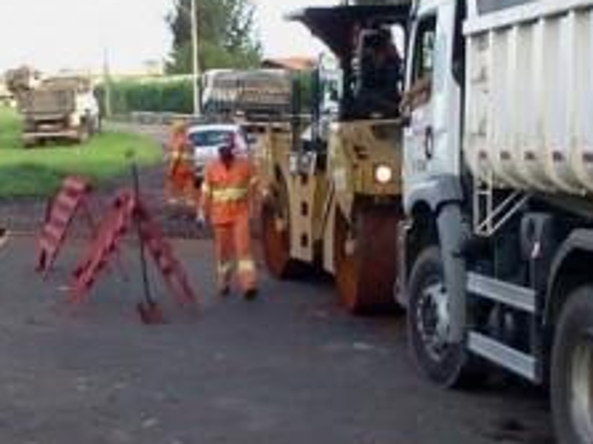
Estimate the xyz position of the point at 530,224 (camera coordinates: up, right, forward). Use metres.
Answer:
(-0.02, 1.32, 9.28)

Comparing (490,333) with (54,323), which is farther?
(54,323)

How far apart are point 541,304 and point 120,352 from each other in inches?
173

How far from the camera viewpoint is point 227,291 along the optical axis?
16544mm

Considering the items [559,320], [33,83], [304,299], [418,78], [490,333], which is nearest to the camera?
[559,320]

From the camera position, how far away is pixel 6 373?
11339 millimetres

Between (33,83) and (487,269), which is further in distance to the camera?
(33,83)

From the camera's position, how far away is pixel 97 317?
570 inches

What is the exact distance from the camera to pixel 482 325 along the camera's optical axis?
10.3m

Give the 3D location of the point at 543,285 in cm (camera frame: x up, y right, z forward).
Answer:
(-35, 135, 902)

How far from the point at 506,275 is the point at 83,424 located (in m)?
2.73

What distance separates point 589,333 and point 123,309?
293 inches

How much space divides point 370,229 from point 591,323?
6.25 m

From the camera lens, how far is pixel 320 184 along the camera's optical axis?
15777 millimetres

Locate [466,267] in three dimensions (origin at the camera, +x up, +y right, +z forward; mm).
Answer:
(-292, 1087, 10464)

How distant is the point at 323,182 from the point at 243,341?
301cm

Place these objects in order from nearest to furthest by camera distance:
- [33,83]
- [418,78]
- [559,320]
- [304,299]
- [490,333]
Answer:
[559,320]
[490,333]
[418,78]
[304,299]
[33,83]

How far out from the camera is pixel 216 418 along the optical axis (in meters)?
9.73

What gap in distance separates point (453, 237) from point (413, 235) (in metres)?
1.39

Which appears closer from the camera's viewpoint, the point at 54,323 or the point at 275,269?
the point at 54,323

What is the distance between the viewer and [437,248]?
11.2 m

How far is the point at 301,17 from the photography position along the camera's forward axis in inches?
558

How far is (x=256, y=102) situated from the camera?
4550 cm
